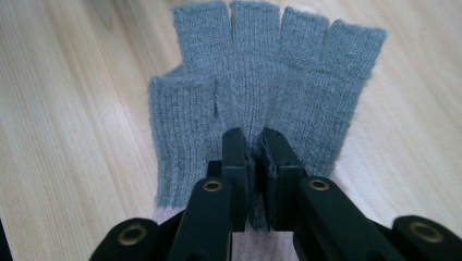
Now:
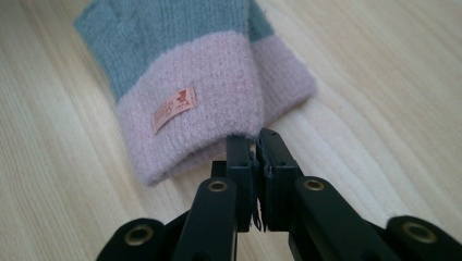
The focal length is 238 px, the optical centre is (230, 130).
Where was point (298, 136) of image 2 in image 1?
hidden
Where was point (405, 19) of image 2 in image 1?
[451, 135]
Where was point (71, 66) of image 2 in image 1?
[115, 145]
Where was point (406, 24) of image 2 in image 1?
[451, 142]
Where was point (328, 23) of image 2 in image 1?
[371, 130]
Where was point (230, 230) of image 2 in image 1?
on the gripper
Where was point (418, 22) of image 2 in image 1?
out of view
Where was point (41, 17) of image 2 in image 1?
[89, 87]
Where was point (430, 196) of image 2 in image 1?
out of view
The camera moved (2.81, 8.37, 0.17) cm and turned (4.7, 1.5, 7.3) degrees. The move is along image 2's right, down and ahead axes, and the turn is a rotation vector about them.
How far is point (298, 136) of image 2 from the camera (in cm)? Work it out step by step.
Match in image 1: hidden, so can't triangulate
Estimated depth ≈ 15.9 cm
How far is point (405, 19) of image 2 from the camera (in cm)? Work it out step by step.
Match in image 1: (451, 135)
Lens distortion: small
Corrected for the turn = (451, 135) rotated by (-4.7, -1.5, -7.3) degrees = (440, 127)
Parallax in y = 127 - 19 = 108 px
Pixels from centre = 127 - 130 = -3 px
Depth = (focal length × move down - pixels from centre × move ahead) / parallax = (238 × 8.37 - (-3) × 0.17) / 108 = (1992.06 - (-0.51)) / 108 = 1992.57 / 108 = 18.4 cm
